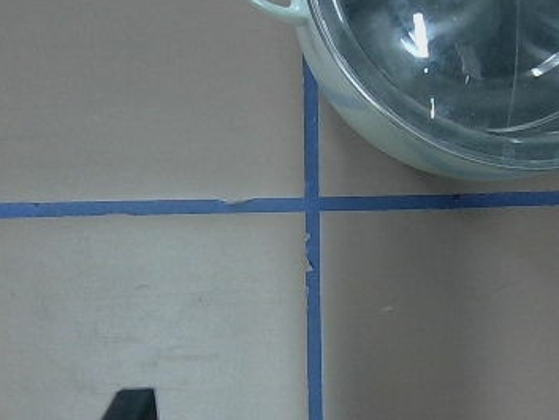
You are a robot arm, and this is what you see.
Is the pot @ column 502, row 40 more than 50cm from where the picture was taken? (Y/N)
N.
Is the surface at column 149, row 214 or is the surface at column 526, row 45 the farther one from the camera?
The surface at column 149, row 214.
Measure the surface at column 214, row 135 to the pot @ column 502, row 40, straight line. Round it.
Approx. 20cm.
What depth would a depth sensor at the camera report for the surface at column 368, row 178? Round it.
Approx. 50cm.
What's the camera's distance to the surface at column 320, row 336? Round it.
Approx. 51cm.
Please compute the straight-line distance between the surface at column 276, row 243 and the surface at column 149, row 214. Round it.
Approx. 9cm.
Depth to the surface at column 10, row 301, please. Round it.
Approx. 51cm.
